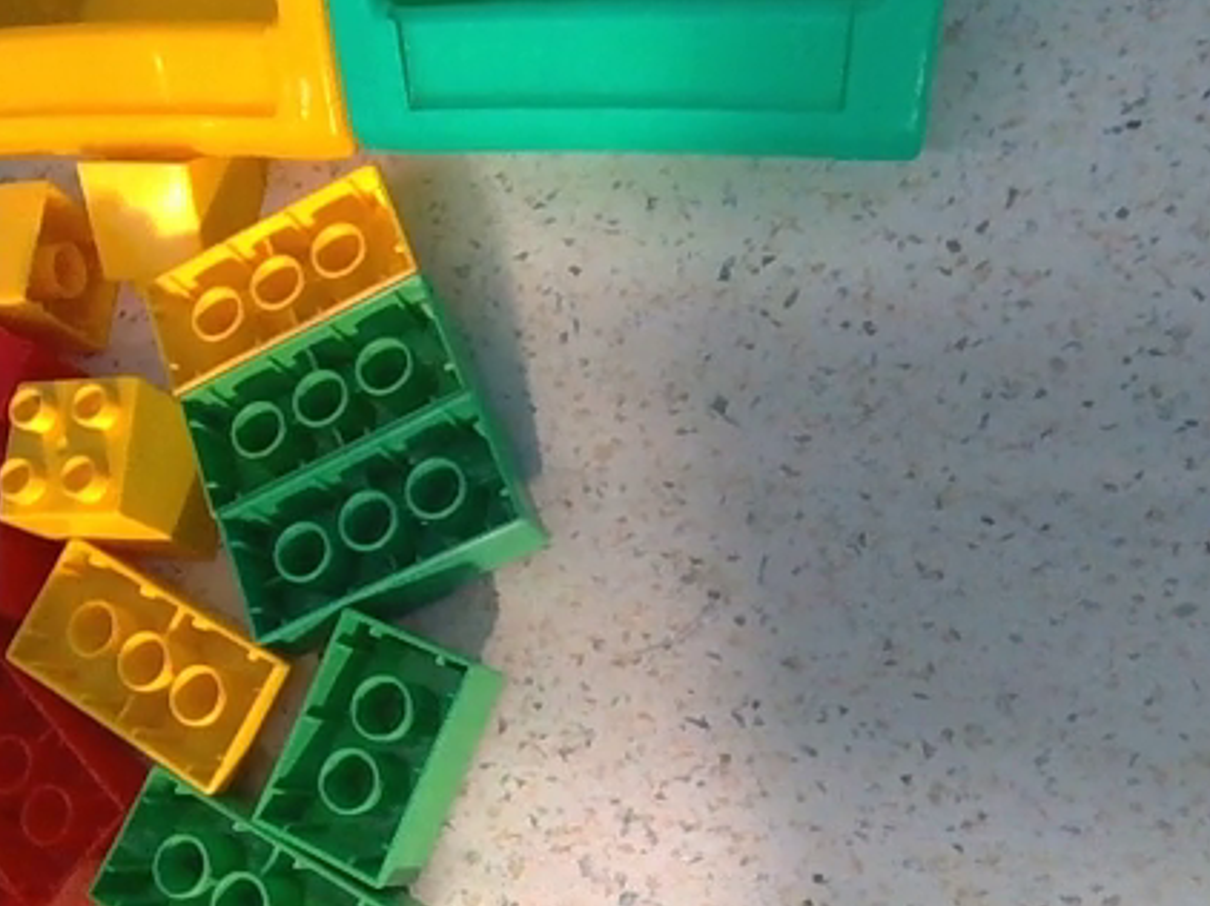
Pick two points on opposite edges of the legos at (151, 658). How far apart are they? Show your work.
Actual size ≈ 3.1 cm
Edge pixels: (108, 728), (185, 604)
Apparent size = √((185 − 108)² + (728 − 604)²) = 146 px
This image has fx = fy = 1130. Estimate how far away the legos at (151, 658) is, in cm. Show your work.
Depth = focal length × actual size / apparent size = 1130 × 3.1 / 146 = 24.0 cm
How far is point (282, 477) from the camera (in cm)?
25.2
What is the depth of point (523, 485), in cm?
25.2
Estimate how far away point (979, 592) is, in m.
0.22
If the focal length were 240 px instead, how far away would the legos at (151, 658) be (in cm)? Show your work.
Depth = focal length × actual size / apparent size = 240 × 3.1 / 146 = 5.1 cm
